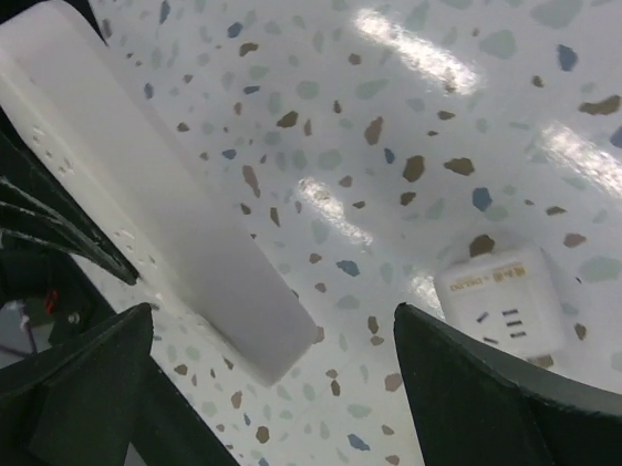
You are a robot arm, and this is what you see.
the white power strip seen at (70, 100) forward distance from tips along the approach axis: 33 millimetres
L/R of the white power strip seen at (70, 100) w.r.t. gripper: Left
